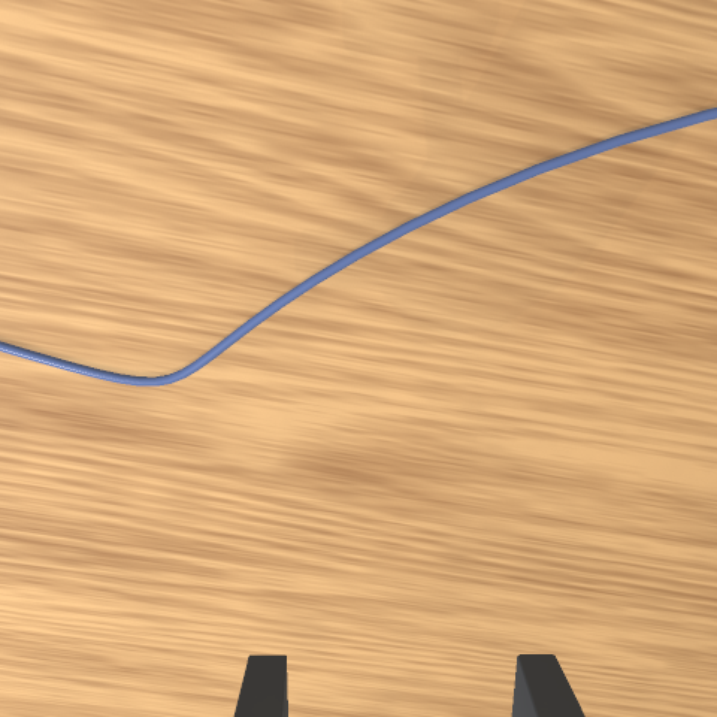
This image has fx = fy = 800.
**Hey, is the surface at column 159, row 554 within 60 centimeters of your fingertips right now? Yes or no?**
Yes.

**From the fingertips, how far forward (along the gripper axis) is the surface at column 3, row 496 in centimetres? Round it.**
About 31 centimeters along the axis.

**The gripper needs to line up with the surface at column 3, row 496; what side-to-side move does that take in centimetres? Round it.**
Maybe 20 centimeters left.

